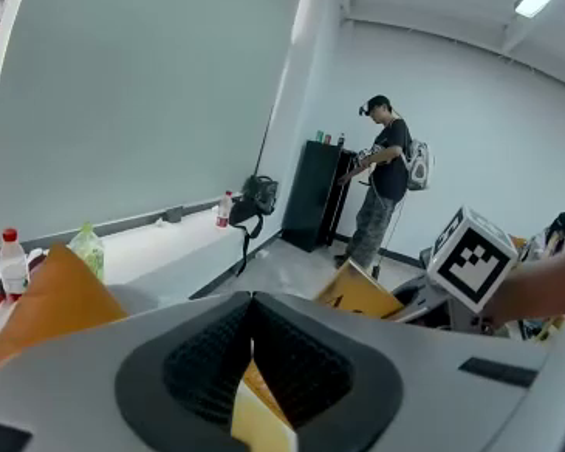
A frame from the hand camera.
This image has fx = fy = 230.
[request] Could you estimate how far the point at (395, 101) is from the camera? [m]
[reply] 2.34
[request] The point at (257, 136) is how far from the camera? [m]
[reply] 1.66
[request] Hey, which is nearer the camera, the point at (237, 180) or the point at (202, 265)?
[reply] point at (202, 265)
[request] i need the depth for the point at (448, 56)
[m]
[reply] 2.02
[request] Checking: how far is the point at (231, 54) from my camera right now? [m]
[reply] 0.98
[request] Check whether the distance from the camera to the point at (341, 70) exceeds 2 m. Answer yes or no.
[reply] Yes
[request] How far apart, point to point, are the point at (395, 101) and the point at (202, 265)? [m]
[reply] 2.63
